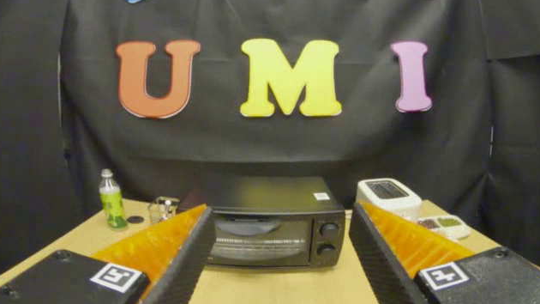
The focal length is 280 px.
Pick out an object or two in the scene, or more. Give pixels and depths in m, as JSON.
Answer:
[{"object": "green-labelled bottle", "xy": [111, 199], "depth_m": 0.654}, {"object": "small white tray", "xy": [446, 226], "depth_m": 0.660}, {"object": "wooden table", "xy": [285, 299], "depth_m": 0.490}, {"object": "white appliance", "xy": [389, 196], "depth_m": 0.638}, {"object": "black toaster oven", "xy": [276, 221], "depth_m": 0.526}]

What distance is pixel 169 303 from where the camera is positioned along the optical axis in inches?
3.19

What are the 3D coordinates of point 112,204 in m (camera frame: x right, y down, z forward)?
(-0.415, 0.179, 0.657)

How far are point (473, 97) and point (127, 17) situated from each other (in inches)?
57.25

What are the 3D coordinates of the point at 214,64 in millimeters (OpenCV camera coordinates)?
(-195, -338, 912)

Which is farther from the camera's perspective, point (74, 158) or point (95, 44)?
point (74, 158)

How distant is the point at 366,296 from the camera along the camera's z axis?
476mm

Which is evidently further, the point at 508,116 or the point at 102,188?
the point at 508,116

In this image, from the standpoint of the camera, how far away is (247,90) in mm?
930

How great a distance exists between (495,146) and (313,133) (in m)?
0.82

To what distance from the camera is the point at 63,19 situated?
0.77 meters

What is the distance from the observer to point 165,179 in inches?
36.72

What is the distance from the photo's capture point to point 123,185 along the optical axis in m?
0.94

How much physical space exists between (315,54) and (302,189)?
22.74 inches

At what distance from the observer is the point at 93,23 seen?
0.82 metres

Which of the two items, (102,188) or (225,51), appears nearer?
(102,188)

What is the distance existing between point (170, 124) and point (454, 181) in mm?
1146

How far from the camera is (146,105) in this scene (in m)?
0.90
